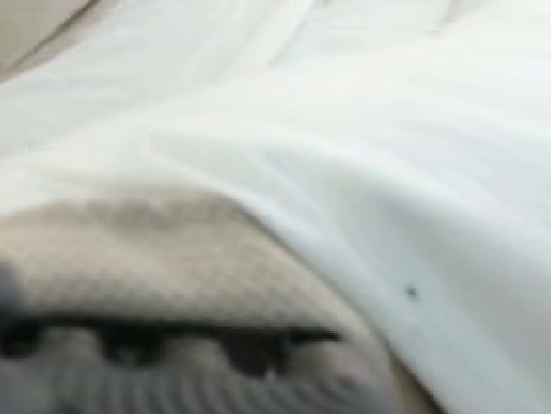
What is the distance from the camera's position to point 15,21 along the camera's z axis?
2.051 feet

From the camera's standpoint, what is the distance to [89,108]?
1.946ft

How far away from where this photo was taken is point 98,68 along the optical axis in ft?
2.093

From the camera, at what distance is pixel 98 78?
627 millimetres

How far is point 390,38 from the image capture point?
2.409 ft

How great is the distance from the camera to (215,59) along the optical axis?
674mm

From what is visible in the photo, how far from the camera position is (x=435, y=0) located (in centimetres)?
82.4
